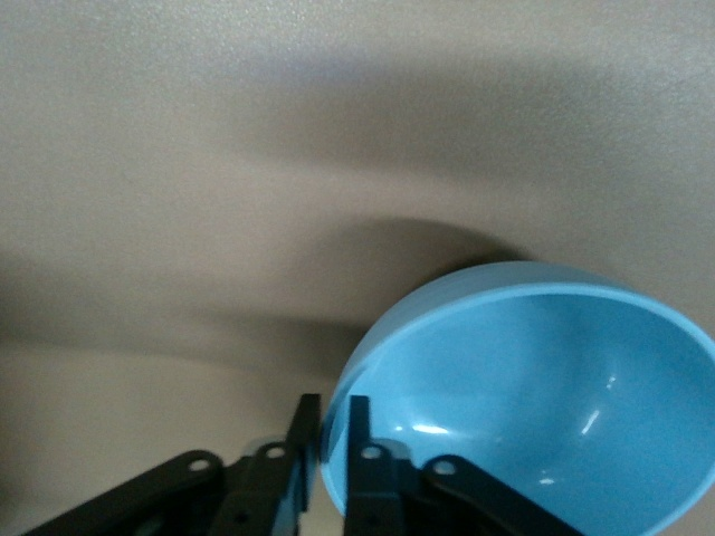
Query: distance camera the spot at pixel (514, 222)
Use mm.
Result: 166mm
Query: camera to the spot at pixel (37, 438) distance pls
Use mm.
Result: 222mm
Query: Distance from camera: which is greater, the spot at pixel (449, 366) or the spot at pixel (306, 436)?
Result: the spot at pixel (449, 366)
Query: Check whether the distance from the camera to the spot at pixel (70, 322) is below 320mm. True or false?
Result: true
